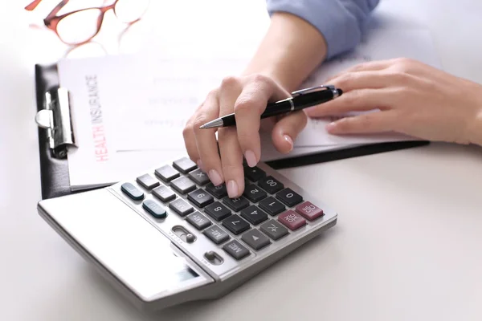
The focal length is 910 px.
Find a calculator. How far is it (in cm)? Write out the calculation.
Location: (187, 230)
Opposite edges: (64, 237), (336, 218)
Apparent size = √((336 − 64)² + (237 − 218)²) = 273 px
Real size ≈ 17.4 cm
Depth = focal length × real size / apparent size = 910 × 17.4 / 273 = 58.0 cm
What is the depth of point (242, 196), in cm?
61.4
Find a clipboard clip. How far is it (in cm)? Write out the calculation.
Location: (57, 121)
Opposite edges: (54, 88), (61, 157)
Apparent size = √((61 − 54)² + (157 − 88)²) = 69 px
Real size ≈ 5.3 cm
Depth = focal length × real size / apparent size = 910 × 5.3 / 69 = 69.9 cm
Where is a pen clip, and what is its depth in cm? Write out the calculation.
Location: (313, 90)
Opposite edges: (292, 93), (334, 87)
Apparent size = √((334 − 292)² + (93 − 87)²) = 42 px
Real size ≈ 3.2 cm
Depth = focal length × real size / apparent size = 910 × 3.2 / 42 = 69.3 cm
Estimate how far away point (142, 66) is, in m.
0.76
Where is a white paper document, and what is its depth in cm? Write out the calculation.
Location: (174, 90)
Opposite edges: (75, 122), (438, 64)
Apparent size = √((438 − 75)² + (122 − 64)²) = 368 px
Real size ≈ 28.8 cm
Depth = focal length × real size / apparent size = 910 × 28.8 / 368 = 71.2 cm
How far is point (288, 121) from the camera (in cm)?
67.2
